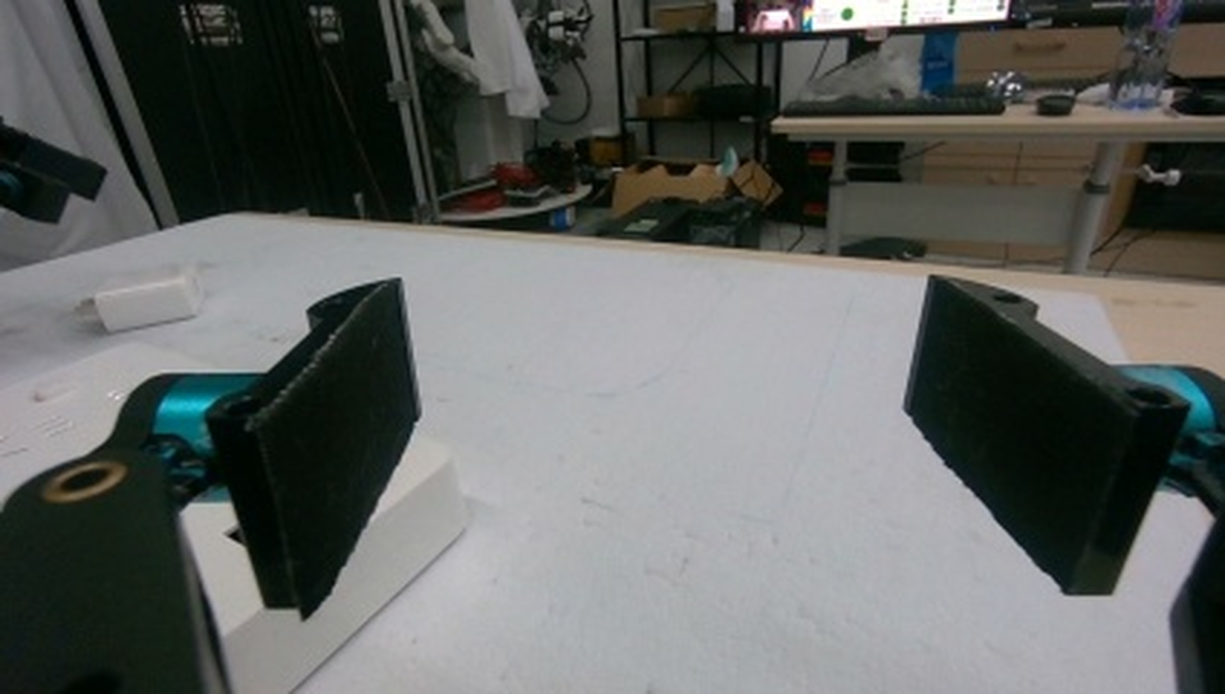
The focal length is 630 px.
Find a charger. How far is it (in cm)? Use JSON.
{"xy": [145, 296], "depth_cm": 39.3}
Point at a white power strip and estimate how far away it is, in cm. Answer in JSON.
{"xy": [62, 409], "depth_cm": 24.3}
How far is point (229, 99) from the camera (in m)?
1.484
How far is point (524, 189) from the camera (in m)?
3.141
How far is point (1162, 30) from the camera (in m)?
1.102
